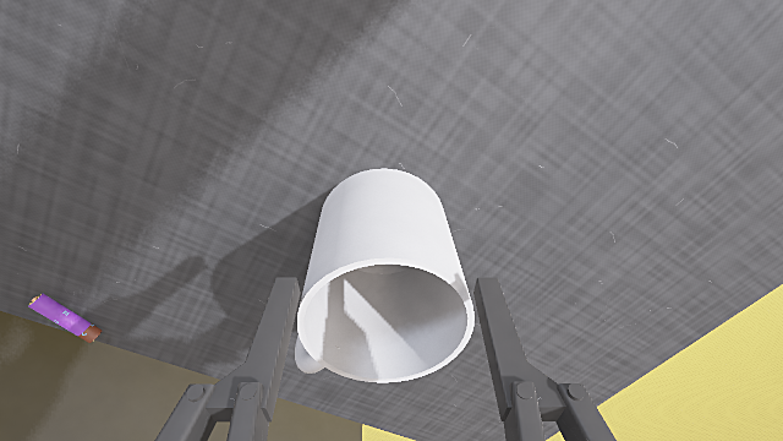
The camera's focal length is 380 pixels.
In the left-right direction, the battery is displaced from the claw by 218 millimetres left.
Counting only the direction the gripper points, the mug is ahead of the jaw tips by 47 millimetres.
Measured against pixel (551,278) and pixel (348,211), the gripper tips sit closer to pixel (348,211).
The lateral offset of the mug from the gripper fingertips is 3 millimetres left.
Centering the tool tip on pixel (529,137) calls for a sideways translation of 78 millimetres right.
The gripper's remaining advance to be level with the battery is 56 millimetres.
